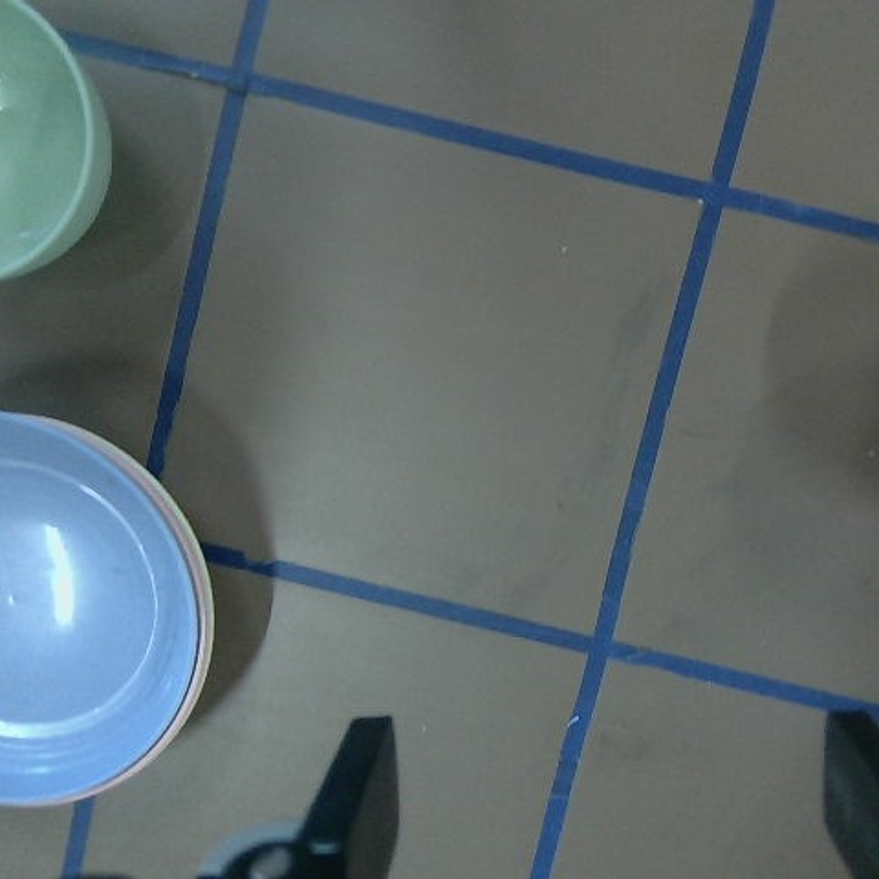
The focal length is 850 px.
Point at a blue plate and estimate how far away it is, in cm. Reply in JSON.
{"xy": [74, 585], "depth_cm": 44.3}
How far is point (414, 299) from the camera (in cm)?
43.3
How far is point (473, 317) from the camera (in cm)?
43.3
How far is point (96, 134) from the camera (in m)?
0.377
